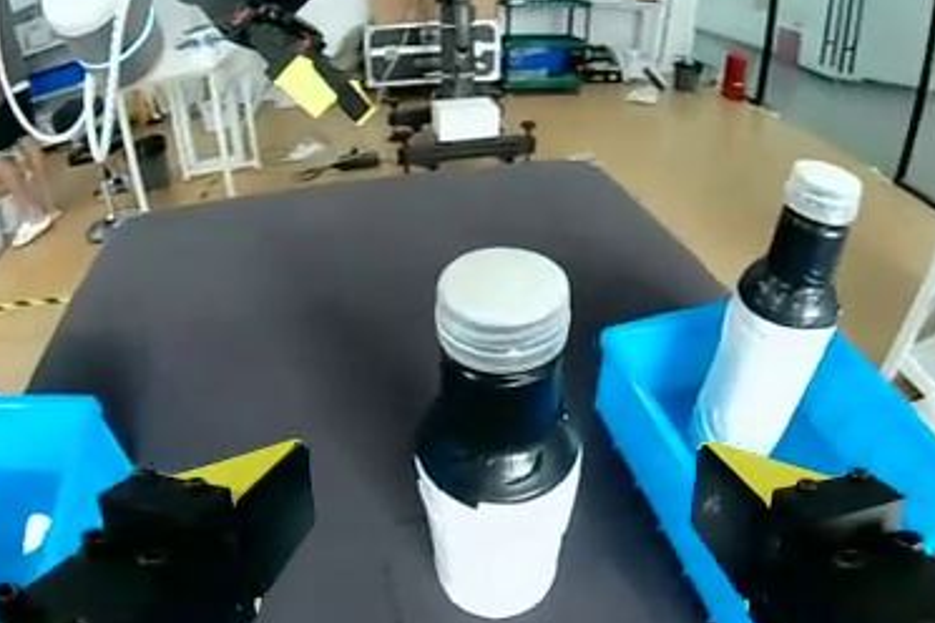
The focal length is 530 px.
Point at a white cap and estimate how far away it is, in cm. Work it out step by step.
Location: (501, 317)
Edges: (436, 311), (569, 311)
Size in the image = 569 - 436 = 133 px
True size ~ 3.8 cm
Depth = focal length * true size / size in the image = 530 * 3.8 / 133 = 15.1 cm
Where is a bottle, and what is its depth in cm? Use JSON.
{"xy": [782, 320], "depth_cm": 25.0}
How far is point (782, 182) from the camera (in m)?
2.702
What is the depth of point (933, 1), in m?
2.196
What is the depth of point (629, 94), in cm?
390.5
